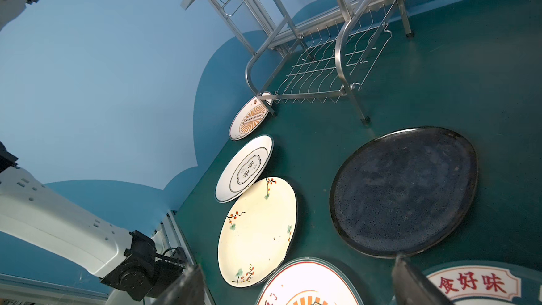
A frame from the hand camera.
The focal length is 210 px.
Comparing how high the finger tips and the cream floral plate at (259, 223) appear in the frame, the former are lower.
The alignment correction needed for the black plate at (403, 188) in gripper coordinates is 6 inches to the right and 3 inches down.
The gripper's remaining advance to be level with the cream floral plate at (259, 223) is 10 inches.
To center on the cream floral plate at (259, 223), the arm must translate left.
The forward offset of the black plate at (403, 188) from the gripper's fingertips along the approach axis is 7 inches.
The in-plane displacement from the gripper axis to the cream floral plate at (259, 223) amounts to 2 inches to the left and 8 inches down.
